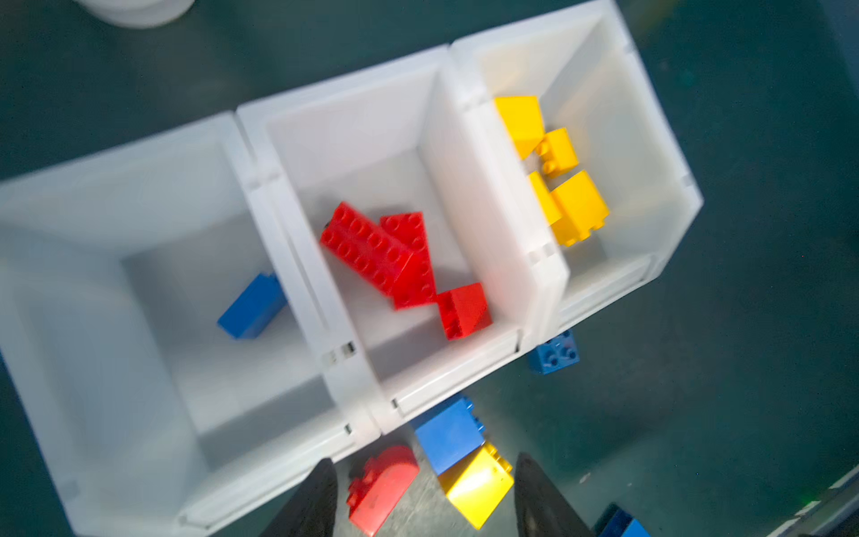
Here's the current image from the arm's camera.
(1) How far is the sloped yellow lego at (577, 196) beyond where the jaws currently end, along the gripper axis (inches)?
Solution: Looks like 6.7 in.
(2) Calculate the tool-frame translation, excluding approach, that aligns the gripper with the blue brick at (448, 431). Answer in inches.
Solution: To center the blue brick at (448, 431) on the tool axis, the gripper moves 0.7 in right and 3.2 in down.
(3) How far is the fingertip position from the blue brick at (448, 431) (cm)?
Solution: I'd put it at 11.3 cm.
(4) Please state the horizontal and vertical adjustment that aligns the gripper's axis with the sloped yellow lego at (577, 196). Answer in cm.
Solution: The gripper should go 11.9 cm right and 4.1 cm up.
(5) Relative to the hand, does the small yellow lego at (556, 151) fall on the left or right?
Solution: From what I can see, right.
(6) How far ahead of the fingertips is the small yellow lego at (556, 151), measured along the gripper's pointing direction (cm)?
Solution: 20.4 cm.
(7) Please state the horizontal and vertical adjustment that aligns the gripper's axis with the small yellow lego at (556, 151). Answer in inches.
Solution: In the end effector's frame, pointing the fingers straight at the small yellow lego at (556, 151) calls for a shift of 4.4 in right and 2.7 in up.
